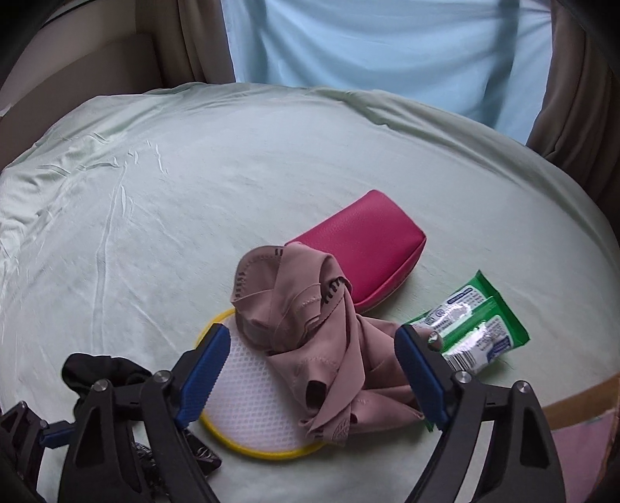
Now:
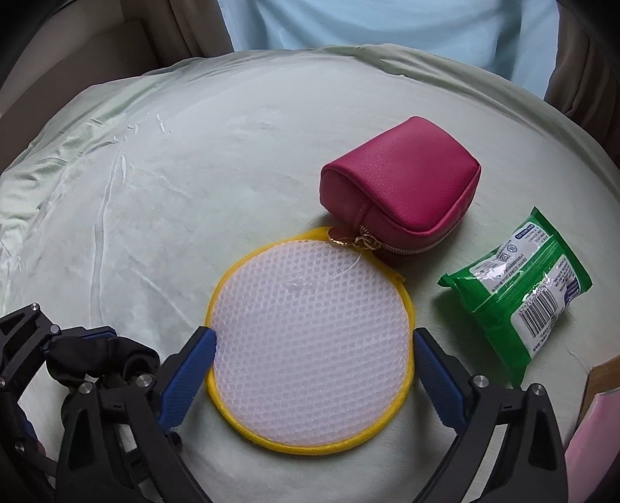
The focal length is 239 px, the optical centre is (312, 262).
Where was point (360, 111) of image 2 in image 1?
[335, 171]
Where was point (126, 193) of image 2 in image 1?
[126, 227]
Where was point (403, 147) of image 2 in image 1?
[354, 227]
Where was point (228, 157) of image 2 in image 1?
[216, 211]
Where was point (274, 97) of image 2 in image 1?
[262, 148]
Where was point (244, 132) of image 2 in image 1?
[232, 185]
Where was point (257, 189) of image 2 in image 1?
[237, 247]
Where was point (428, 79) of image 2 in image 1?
[409, 130]
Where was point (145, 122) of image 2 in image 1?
[145, 151]
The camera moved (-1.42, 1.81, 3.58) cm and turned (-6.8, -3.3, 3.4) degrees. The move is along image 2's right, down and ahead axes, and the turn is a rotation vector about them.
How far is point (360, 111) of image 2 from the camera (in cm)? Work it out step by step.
Match in image 1: (335, 171)
Lens distortion: too large to triangulate
Estimated depth ≈ 19.8 cm
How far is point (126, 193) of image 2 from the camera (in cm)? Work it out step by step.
Match in image 1: (126, 227)
Lens distortion: too large to triangulate
Estimated depth ≈ 18.2 cm
